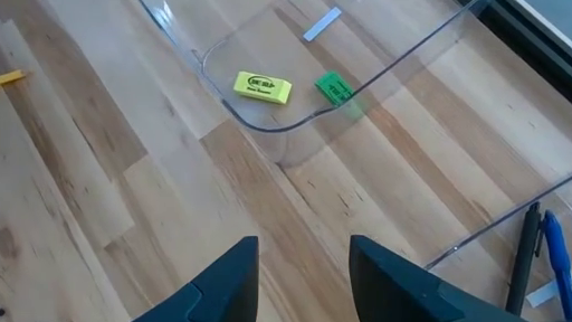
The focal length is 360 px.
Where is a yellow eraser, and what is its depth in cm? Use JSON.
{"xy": [256, 86], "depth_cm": 33.1}
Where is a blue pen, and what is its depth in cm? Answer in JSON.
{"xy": [561, 265], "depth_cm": 26.8}
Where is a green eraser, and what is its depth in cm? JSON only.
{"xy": [332, 85], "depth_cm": 32.4}
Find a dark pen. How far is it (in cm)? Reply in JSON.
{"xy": [531, 237], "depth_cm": 27.8}
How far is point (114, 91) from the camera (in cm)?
35.4
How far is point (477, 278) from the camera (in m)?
0.284
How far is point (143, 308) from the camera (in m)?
0.303
